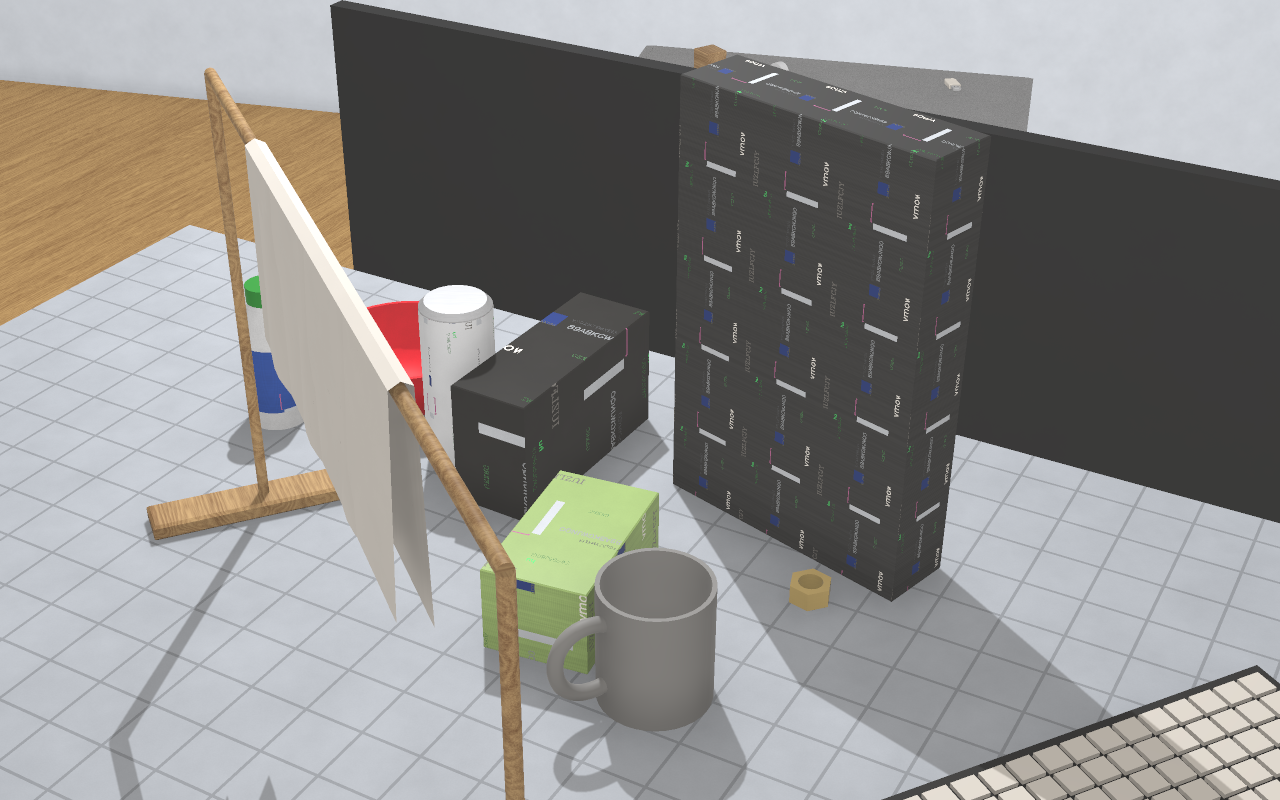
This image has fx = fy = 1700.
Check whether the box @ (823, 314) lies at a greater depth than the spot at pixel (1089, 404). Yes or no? no
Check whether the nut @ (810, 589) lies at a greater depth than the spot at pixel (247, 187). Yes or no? no
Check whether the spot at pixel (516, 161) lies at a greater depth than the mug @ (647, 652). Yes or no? yes
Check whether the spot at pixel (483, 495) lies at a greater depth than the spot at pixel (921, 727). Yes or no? yes
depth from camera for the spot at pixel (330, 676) about 105.1 cm
